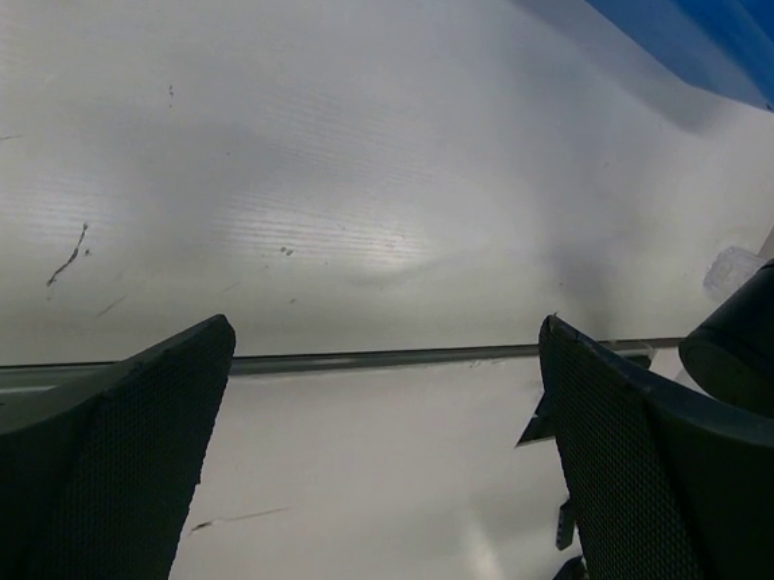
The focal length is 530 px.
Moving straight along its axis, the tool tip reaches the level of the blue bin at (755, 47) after 183 mm.
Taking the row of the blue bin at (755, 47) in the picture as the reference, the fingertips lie below it.
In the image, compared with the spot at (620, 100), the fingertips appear lower.
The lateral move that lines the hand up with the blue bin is 190 mm to the right.
